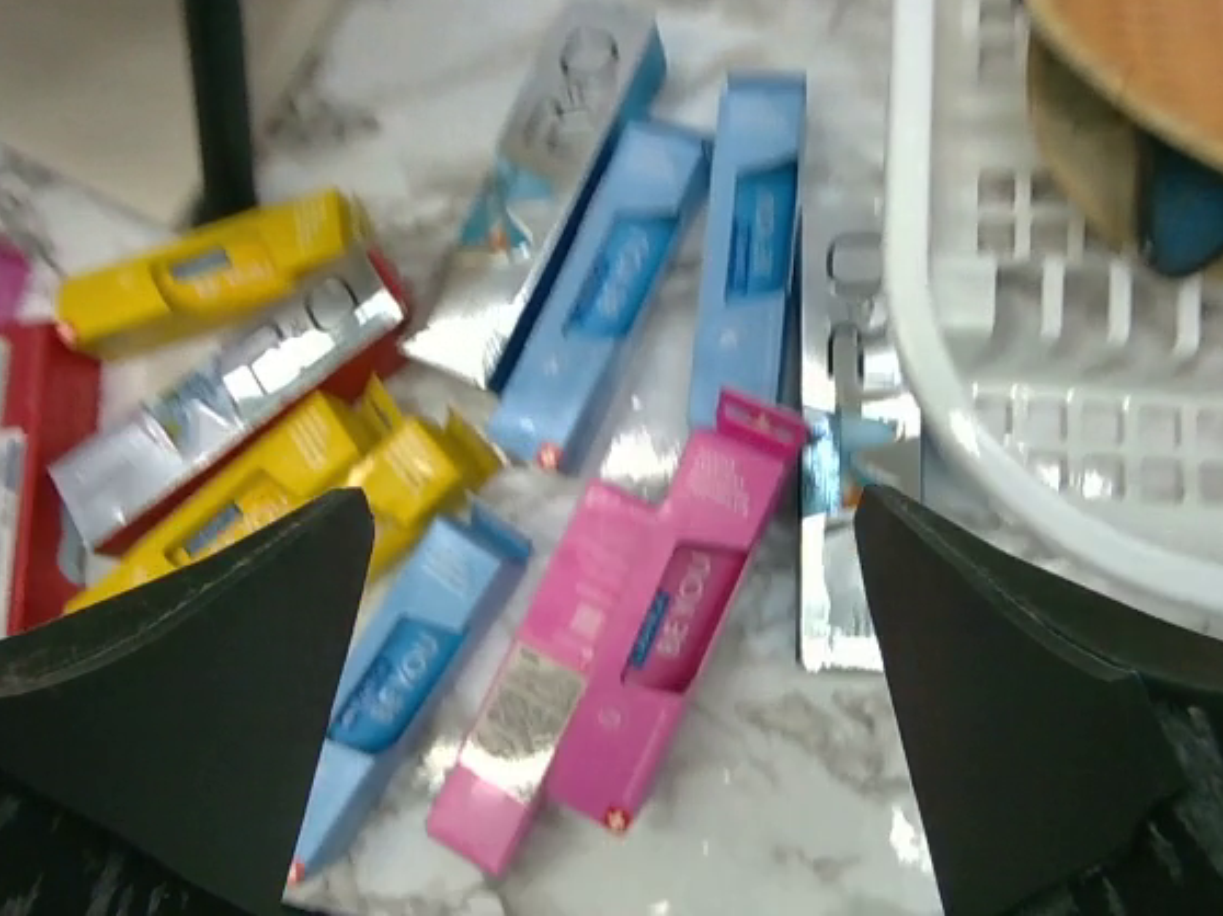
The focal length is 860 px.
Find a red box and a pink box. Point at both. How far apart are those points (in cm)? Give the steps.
Red box: pixel (12, 555), depth ≈ 40.0 cm
Pink box: pixel (693, 555), depth ≈ 33.1 cm
Offset across the image ≈ 31.7 cm
Depth offset = 40.0 - 33.1 = 6.9 cm
Total distance = √(offset across the image² + depth offset²) = √(31.7² + 6.9²) = 32.4 cm
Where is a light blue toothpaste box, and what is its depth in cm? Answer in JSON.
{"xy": [465, 566], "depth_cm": 36.3}
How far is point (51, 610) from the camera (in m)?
0.408
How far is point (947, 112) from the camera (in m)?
0.387
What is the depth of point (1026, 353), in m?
0.338
